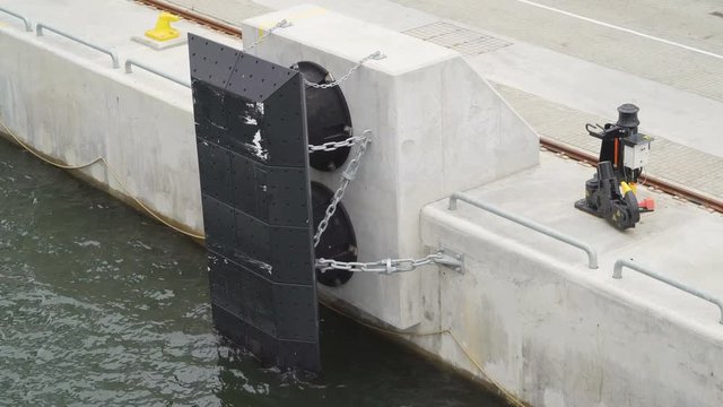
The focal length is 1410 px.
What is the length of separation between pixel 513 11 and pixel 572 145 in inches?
219

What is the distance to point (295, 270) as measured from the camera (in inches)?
590

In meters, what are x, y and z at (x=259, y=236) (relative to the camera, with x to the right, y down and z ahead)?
(-1.10, 0.36, 15.14)

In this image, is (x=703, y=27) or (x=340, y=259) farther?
(x=703, y=27)

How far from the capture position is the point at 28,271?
18.1 m

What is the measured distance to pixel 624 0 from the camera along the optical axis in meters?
23.0

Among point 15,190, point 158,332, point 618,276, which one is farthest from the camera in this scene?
point 15,190

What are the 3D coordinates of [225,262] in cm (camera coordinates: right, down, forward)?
(-154, 67, 1595)

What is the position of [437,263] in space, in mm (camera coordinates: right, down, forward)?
(825, 654, 15227)

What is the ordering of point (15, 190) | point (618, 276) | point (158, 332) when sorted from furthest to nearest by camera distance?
point (15, 190)
point (158, 332)
point (618, 276)

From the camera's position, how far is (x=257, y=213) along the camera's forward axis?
1505 cm

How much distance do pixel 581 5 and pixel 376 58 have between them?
8823 millimetres

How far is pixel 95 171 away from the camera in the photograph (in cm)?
2034

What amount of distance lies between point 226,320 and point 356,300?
1535mm

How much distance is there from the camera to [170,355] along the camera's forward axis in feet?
53.0

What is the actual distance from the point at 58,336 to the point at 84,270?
66.3 inches

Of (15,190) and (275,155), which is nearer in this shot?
(275,155)

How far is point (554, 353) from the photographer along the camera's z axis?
14.2 m

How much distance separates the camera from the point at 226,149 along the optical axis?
15.3m

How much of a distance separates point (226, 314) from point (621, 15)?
9.37 metres

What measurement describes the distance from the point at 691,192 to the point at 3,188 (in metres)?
9.96

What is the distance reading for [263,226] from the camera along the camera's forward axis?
15.0 m

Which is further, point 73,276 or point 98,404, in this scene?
point 73,276
